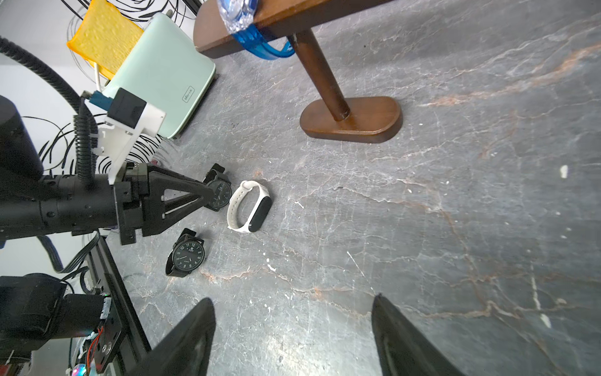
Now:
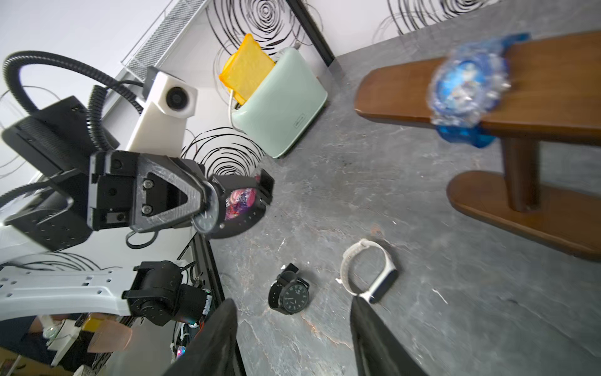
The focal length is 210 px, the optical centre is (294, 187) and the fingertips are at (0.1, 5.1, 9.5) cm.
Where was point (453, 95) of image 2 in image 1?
[231, 1]
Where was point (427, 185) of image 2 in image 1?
[291, 124]
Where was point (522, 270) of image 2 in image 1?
[345, 164]
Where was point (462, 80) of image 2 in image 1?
out of view
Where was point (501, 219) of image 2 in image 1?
[331, 130]
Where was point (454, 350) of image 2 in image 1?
[308, 239]
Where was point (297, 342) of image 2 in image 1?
[197, 296]
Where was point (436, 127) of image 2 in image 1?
[235, 38]
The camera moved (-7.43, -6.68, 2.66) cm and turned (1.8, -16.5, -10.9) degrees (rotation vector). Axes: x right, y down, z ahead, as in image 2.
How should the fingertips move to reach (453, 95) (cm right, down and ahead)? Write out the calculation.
Same point in image 1: (231, 1)
Lens distortion: small
Corrected for the turn = (231, 1) rotated by (-1.8, 16.5, 10.9) degrees = (327, 13)
Disparity in x = 327 - 453 = -126 px
Pixels from centre = 327 - 294 = 33 px
Depth = (focal length × move right - pixels from centre × move ahead) / disparity = (210 × (-7.43) - 33 × 2.66) / (-126) = (-1560.3 - 87.78) / (-126) = -1648.08 / (-126) = 13.1 cm
Right of the camera ≈ 9.9 cm
Down from the camera ≈ -5.4 cm
From the fingertips = (right, down, depth) - fingertips = (9.9, -5.4, 13.1) - (0.1, 5.1, 9.5) = (9.8, -10.5, 3.6) cm
Is that point where the fingertips would close? no
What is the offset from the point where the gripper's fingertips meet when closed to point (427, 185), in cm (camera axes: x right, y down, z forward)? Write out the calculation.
Same point in image 1: (291, 124)
Lens distortion: small
Corrected for the turn = (291, 124) rotated by (-1.8, 16.5, 10.9) degrees = (364, 135)
Disparity in x = 364 - 427 = -63 px
Pixels from centre = 364 - 294 = 70 px
Depth = (focal length × move right - pixels from centre × move ahead) / disparity = (210 × (-7.43) - 70 × 2.66) / (-63) = (-1560.3 - 186.2) / (-63) = -1746.5 / (-63) = 27.7 cm
Right of the camera = (x - centre x) × depth / focal length = (427 - 294) × 27.7 / 210 = 17.5 cm
Down from the camera = (y - centre y) × depth / focal length = (185 - 187) × 27.7 / 210 = -0.3 cm
From the fingertips = (right, down, depth) - fingertips = (17.5, -0.3, 27.7) - (0.1, 5.1, 9.5) = (17.4, -5.4, 18.2) cm
Is that point where the fingertips would close? no
